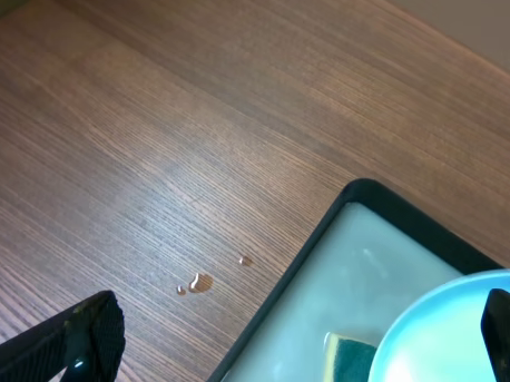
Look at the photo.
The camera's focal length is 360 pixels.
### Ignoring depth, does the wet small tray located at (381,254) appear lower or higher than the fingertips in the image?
higher

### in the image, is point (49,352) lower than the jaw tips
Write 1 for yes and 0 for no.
1

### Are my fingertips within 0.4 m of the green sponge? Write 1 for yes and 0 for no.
1

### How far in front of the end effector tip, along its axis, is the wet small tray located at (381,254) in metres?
0.201 m

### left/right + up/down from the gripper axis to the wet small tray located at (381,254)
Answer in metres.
right by 0.072 m, down by 0.135 m

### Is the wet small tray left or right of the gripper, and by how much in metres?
right by 0.072 m

